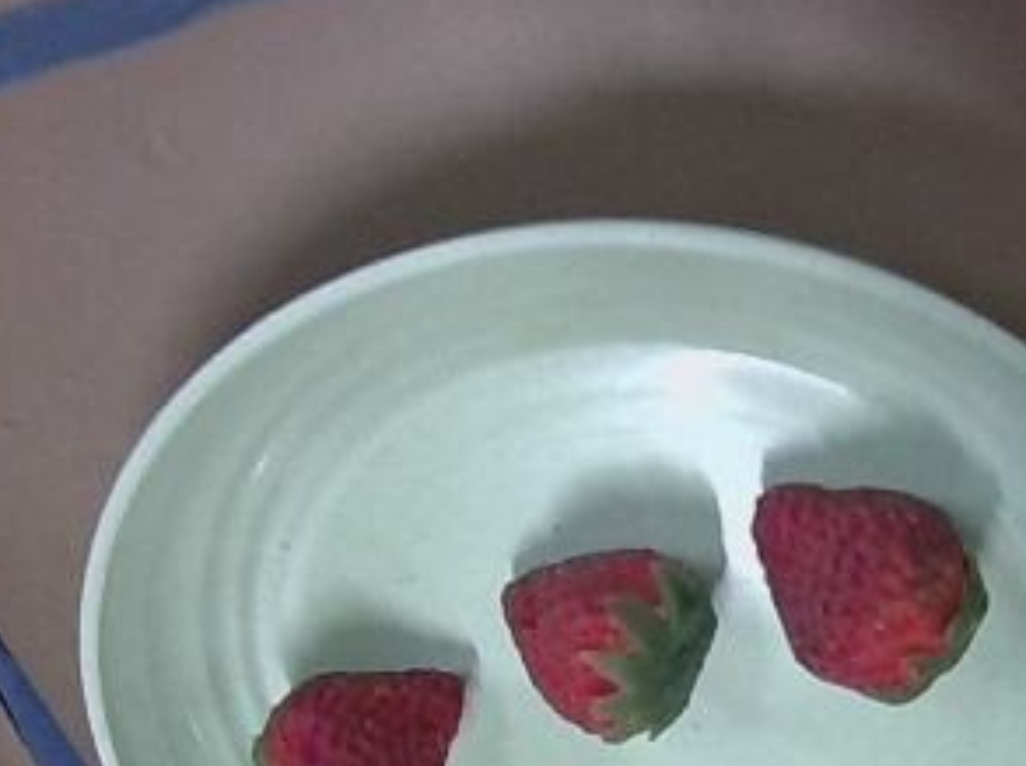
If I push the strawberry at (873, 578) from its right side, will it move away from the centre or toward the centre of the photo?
toward the centre
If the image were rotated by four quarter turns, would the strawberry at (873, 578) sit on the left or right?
right
